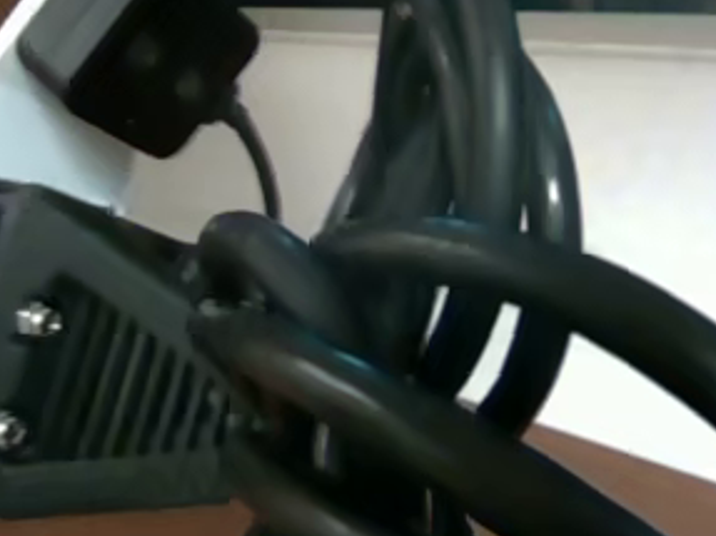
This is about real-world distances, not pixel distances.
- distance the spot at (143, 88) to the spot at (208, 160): 81 centimeters
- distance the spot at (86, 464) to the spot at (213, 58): 10 centimeters
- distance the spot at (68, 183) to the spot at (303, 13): 69 centimeters
